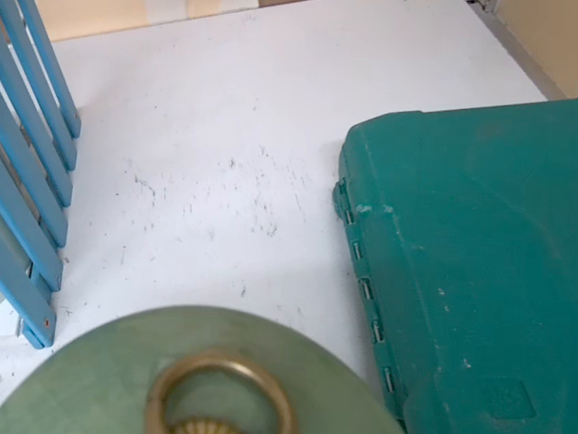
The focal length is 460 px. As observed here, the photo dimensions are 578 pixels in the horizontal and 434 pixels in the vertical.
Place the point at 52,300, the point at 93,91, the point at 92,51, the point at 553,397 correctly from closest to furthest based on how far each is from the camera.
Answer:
1. the point at 553,397
2. the point at 52,300
3. the point at 93,91
4. the point at 92,51

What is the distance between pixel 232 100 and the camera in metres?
0.419

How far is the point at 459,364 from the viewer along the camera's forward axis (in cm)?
21.6

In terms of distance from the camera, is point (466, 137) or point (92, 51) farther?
point (92, 51)

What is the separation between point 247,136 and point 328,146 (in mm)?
64

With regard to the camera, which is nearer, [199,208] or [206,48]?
[199,208]

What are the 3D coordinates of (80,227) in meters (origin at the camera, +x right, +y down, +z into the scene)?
(-0.154, 0.007, 0.317)

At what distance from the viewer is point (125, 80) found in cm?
43.7

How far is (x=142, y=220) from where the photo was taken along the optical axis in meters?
0.325

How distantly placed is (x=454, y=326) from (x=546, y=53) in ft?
1.163

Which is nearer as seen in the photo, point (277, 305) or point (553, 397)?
point (553, 397)

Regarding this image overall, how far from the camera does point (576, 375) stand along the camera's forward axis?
0.216 m

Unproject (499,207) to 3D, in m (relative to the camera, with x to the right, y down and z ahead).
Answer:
(0.106, -0.003, 0.277)

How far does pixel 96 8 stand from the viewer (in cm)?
48.7

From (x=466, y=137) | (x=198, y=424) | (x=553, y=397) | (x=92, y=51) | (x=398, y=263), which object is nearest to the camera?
(x=198, y=424)

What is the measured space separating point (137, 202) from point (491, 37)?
0.356 metres

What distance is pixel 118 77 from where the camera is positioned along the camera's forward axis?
43.9cm

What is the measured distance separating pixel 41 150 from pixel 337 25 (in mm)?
323

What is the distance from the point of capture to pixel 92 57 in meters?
0.464

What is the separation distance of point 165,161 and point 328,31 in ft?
0.731

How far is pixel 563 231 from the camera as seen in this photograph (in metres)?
0.268

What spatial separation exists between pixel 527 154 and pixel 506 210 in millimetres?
45

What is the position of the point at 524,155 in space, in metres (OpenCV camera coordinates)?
(0.127, -0.030, 0.303)
